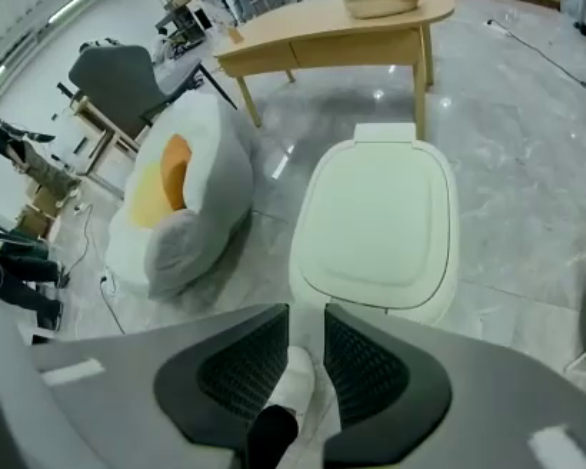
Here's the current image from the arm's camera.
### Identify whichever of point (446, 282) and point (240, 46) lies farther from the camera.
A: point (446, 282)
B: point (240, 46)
B

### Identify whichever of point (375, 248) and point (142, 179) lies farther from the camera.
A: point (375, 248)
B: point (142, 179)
B

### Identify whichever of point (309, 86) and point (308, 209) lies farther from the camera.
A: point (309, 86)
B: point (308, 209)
A

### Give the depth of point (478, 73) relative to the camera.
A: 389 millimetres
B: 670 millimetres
B

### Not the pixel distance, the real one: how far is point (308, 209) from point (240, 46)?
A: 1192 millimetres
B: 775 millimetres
B

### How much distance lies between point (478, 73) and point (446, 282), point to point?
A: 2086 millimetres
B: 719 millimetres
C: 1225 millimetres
C

